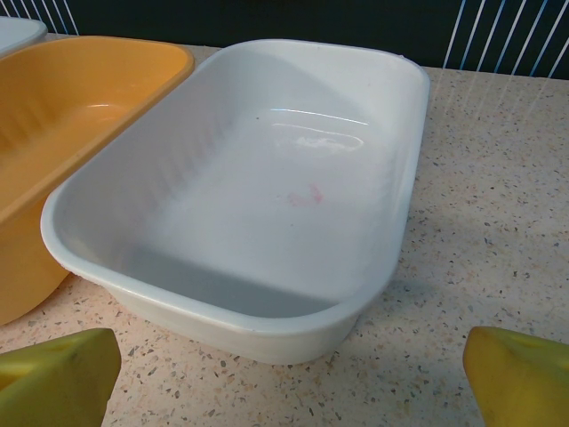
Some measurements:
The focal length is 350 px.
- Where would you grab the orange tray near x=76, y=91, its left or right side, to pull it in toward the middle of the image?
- Right.
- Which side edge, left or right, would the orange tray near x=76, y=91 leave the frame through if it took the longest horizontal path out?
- Right.
